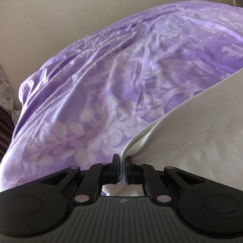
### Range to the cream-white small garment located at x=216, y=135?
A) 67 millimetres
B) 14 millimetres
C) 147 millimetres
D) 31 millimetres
C

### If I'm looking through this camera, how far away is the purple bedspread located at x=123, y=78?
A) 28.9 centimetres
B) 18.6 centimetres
A

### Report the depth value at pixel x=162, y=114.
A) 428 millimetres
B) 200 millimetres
B

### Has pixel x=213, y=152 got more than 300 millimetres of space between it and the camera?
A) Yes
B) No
B

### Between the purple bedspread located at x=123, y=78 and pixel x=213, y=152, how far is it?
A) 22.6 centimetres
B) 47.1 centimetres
A

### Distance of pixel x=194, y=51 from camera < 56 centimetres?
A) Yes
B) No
A

